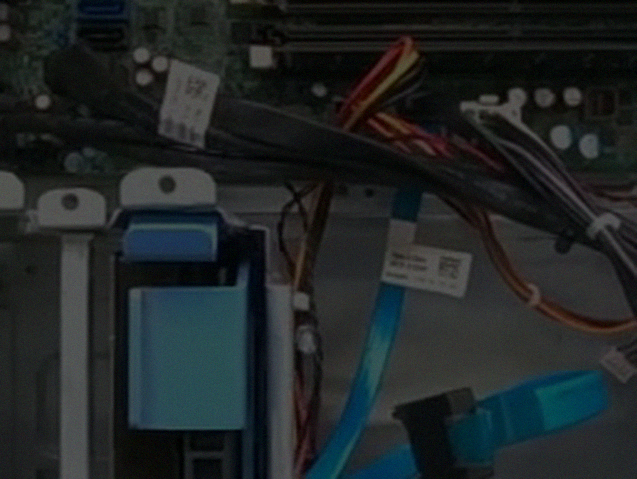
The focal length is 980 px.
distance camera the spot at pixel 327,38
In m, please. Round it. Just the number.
0.31
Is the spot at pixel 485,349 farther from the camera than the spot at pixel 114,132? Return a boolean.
true
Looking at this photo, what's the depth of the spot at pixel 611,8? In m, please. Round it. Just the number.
0.32
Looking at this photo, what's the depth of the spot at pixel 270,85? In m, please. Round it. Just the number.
0.32
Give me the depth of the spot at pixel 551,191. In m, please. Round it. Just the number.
0.26
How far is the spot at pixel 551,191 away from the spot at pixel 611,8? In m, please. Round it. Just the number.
0.09
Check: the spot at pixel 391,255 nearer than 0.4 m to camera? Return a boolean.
true
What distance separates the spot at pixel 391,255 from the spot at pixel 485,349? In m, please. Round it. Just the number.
0.08
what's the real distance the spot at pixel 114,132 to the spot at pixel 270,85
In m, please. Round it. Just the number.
0.07
